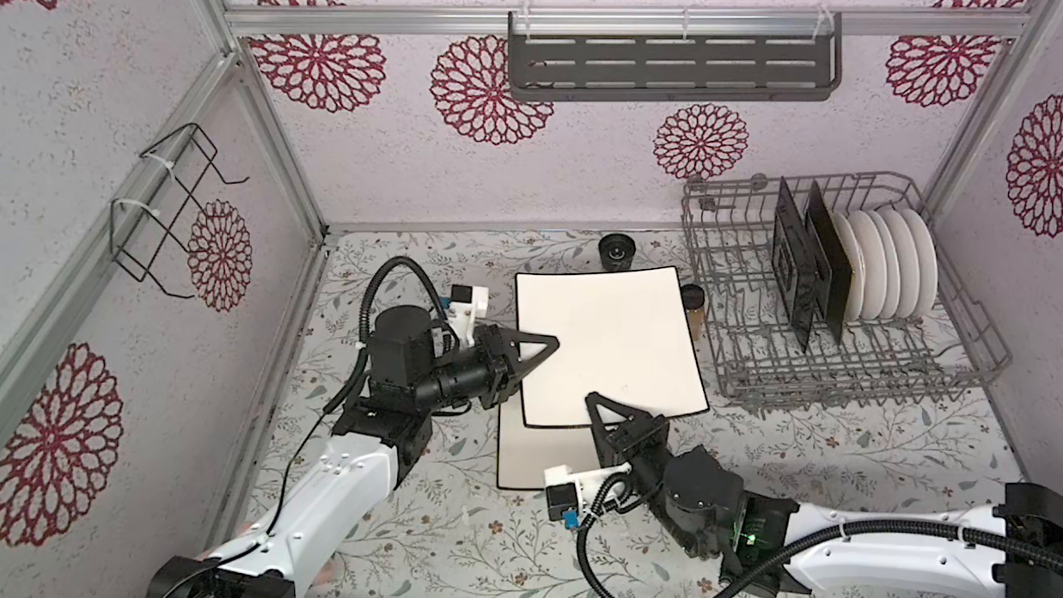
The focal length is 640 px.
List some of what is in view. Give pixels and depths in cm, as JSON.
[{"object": "grey wire dish rack", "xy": [840, 290], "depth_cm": 95.0}, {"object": "salt grinder black lid", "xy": [612, 244], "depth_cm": 104.4}]
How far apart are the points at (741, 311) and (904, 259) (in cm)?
26.6
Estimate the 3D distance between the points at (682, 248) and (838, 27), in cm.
44.9
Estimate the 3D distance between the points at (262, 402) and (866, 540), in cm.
92.4
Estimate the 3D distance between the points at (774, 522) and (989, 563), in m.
0.184
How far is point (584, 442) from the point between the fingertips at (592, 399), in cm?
5.3
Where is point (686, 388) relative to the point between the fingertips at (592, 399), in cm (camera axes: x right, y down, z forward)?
10.8, -1.5, -1.1
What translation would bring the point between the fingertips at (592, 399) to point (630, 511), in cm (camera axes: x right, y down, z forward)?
3.8, 9.5, -10.3
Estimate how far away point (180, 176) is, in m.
0.814
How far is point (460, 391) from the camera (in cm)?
70.7
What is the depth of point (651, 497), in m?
0.648
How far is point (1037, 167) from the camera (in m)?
0.977
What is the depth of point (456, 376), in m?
0.702
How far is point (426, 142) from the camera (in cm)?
113.3
